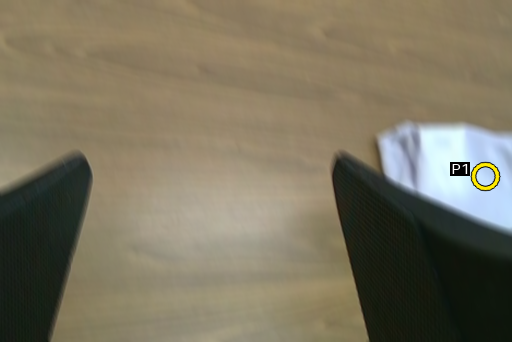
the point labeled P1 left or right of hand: right
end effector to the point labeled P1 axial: 6.6 in
